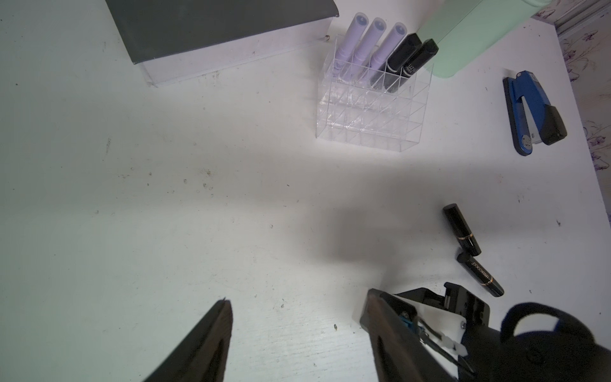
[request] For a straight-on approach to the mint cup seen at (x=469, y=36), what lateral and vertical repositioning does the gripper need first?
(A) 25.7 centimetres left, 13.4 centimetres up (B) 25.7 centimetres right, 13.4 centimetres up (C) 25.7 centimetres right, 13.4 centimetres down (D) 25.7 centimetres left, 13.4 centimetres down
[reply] B
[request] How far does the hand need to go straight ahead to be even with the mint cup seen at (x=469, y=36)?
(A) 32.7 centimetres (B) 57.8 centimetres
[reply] A
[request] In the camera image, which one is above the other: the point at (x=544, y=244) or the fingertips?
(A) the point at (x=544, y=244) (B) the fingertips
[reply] A
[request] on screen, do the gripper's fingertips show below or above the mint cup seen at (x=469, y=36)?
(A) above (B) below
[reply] B
